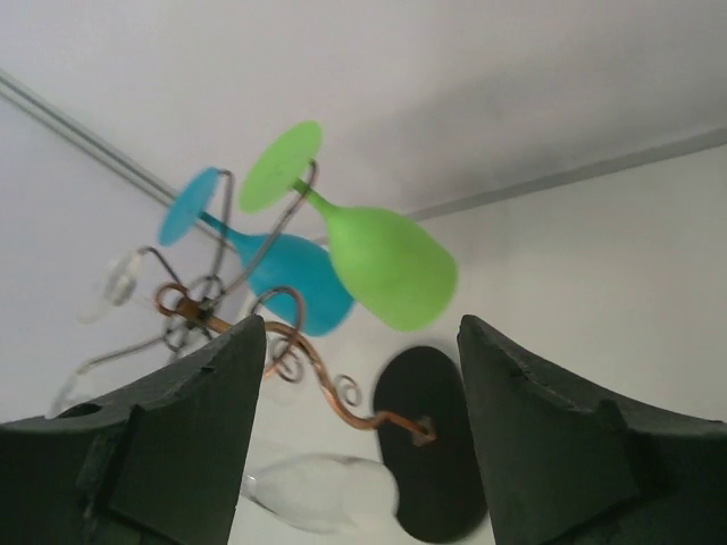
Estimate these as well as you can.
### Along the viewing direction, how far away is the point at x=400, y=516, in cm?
~45.6 cm

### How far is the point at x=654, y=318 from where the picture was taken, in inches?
~16.5 in

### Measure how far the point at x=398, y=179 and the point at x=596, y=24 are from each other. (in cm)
~33.5 cm

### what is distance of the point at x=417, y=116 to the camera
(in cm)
~57.3 cm

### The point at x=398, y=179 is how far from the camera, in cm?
~69.2 cm

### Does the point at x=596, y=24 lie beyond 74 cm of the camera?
no

